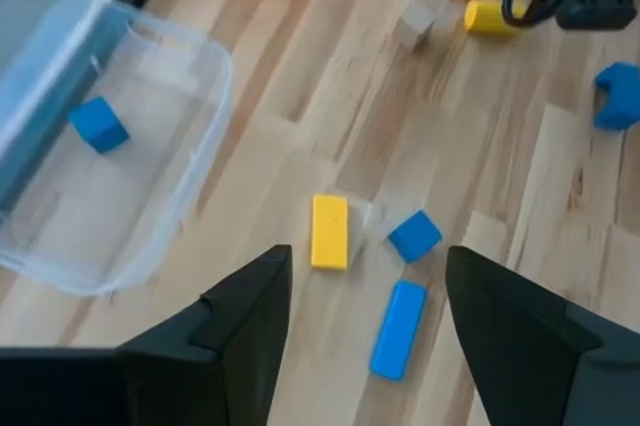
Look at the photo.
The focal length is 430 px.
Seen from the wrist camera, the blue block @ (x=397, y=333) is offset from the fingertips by 4 cm to the right.
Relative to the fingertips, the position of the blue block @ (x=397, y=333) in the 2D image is lower.
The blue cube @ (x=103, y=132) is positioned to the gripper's left.
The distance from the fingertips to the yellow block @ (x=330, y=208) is 25 cm.
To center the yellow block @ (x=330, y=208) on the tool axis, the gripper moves 2 cm to the left and 8 cm down.
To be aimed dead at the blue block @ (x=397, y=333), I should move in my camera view down.
